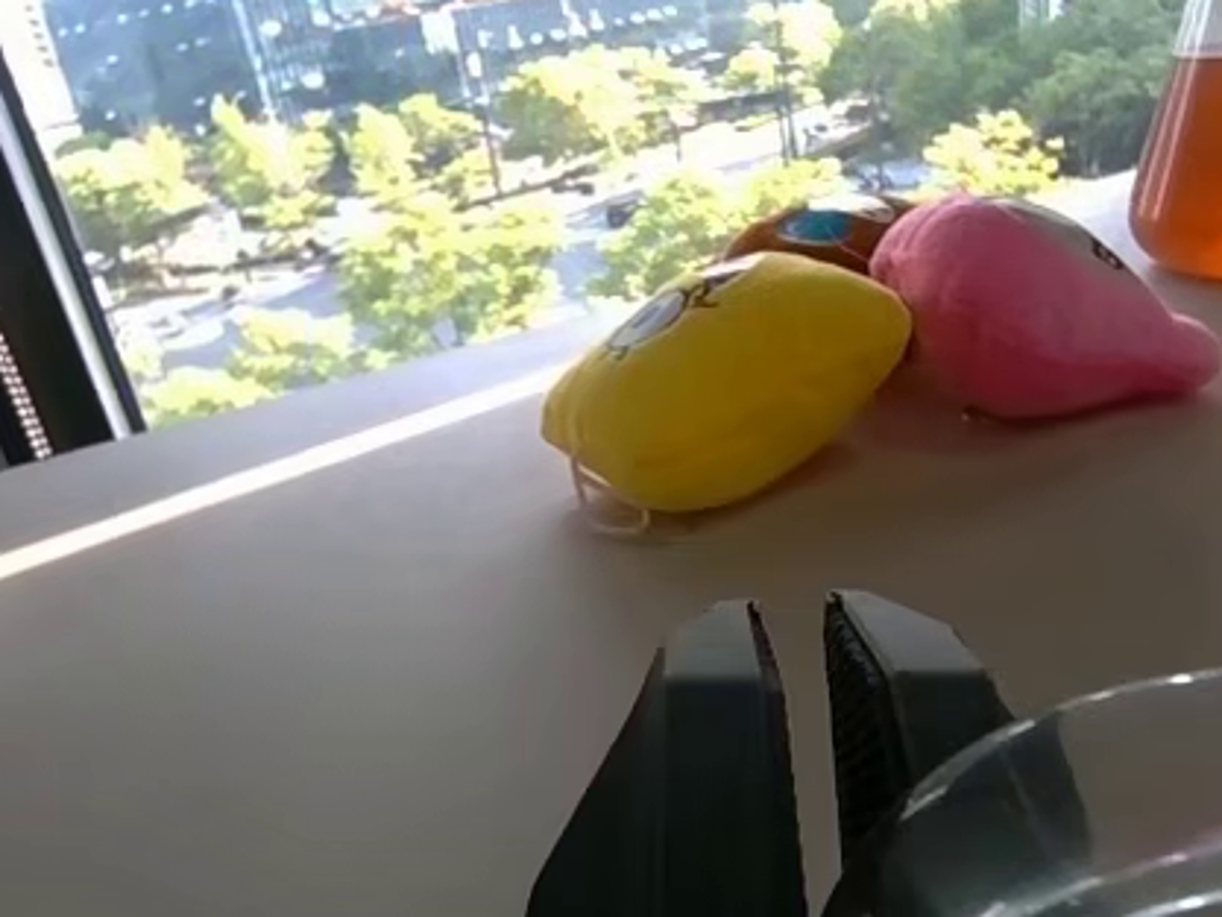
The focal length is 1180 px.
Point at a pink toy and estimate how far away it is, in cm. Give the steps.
Location: (1035, 323)
Endpoints: (902, 219), (1125, 400)
Apparent size = sqrt((1125 - 902)**2 + (400 - 219)**2) = 287 px
Real size ~ 7.6 cm
Depth = focal length * real size / apparent size = 1180 * 7.6 / 287 = 31.2 cm
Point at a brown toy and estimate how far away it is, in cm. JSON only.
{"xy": [833, 229], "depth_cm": 35.2}
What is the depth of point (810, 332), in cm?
28.5
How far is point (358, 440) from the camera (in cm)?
40.7
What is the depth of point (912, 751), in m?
0.075
